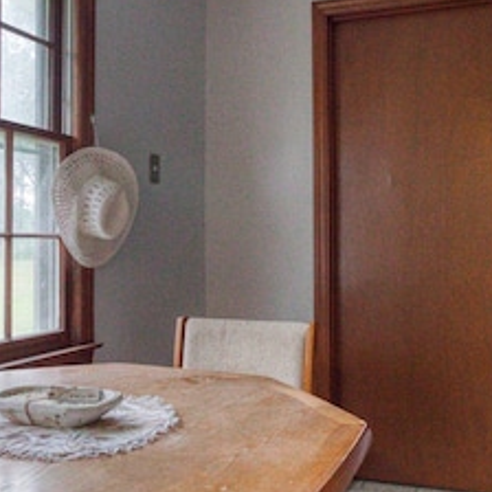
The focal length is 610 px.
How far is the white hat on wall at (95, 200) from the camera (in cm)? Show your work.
Opposite edges: (95, 146), (95, 269)
Actual size ≈ 39.1 cm
Size in the image = 269 - 146 = 123 px
Distance = focal length · actual size / size in the image = 610 · 39.1 / 123 = 193.9 cm
